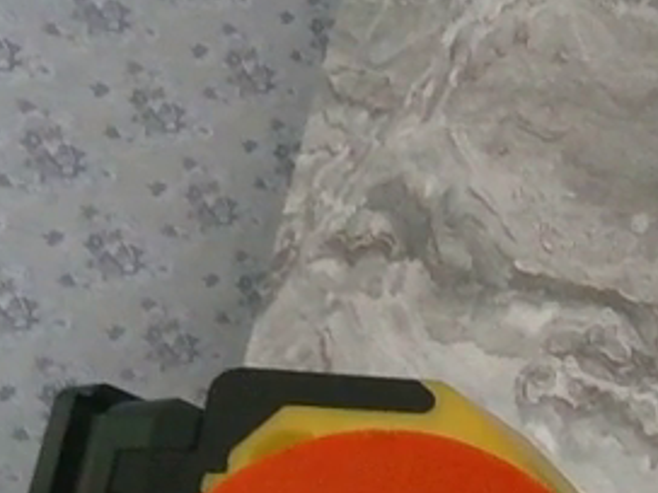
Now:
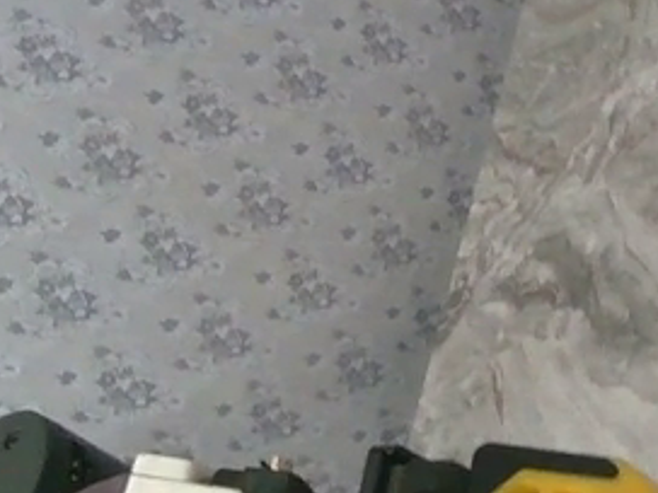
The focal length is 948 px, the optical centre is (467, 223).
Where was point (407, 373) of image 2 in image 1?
[228, 347]
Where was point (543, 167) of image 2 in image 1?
[377, 109]
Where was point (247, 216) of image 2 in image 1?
[34, 166]
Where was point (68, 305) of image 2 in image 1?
out of view
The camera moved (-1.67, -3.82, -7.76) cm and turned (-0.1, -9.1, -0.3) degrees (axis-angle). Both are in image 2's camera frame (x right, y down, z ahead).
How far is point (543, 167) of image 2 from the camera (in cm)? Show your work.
Match in image 1: (377, 109)
Lens distortion: small
Corrected for the turn = (377, 109) rotated by (0.1, 9.1, 0.3) degrees = (529, 108)
Shift in y = 108 − 167 = -59 px
Pixels from centre = 108 − 223 = -115 px
Depth = (focal length × move down − pixels from centre × move ahead) / shift = (948 × (-3.82) − (-115) × (-7.76)) / (-59) = (-3621.36 − 892.4) / (-59) = -4513.76 / (-59) = 76.5 cm
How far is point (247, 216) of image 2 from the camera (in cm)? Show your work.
Match in image 1: (34, 166)
Lens distortion: small
Corrected for the turn = (34, 166) rotated by (0.1, 9.1, 0.3) degrees = (205, 166)
Shift in y = 166 − 216 = -50 px
Pixels from centre = 166 − 223 = -57 px
Depth = (focal length × move down − pixels from centre × move ahead) / shift = (948 × (-3.82) − (-57) × (-7.76)) / (-50) = (-3621.36 − 442.32) / (-50) = -4063.68 / (-50) = 81.3 cm
